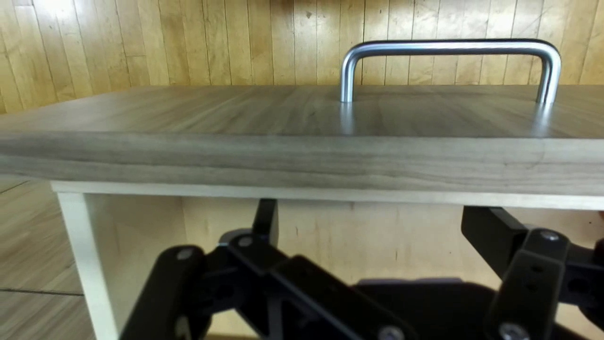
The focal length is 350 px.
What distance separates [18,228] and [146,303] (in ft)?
1.791

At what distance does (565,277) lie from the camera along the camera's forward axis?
11.4 cm

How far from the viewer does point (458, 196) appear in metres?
0.137

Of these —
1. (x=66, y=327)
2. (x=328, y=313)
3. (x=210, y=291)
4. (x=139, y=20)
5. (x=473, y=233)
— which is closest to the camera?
(x=328, y=313)

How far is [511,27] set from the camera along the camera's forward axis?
804 mm

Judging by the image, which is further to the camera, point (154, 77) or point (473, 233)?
point (154, 77)

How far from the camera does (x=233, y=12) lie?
2.859 feet

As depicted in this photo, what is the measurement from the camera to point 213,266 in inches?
4.43

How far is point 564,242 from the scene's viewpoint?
11.4 cm

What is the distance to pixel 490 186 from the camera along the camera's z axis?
13.4 centimetres

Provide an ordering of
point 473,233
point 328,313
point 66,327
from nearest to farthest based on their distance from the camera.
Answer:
point 328,313 < point 473,233 < point 66,327

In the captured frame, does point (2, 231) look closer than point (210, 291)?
No

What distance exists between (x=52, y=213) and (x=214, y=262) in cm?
55.1

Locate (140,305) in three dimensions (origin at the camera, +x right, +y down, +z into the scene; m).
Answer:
(-0.042, 0.034, 0.088)

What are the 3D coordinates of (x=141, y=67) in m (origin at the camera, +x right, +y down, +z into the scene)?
(-0.447, -0.281, 0.951)

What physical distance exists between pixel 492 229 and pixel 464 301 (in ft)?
0.184

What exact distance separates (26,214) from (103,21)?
0.616m

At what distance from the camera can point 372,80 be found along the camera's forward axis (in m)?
0.875

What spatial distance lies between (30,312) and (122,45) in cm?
80.4

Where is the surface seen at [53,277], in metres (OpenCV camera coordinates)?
(-0.275, 0.118, 0.380)

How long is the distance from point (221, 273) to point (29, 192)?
26.97 inches

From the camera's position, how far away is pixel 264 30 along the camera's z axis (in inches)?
34.44

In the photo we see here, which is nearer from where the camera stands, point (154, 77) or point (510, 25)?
point (510, 25)
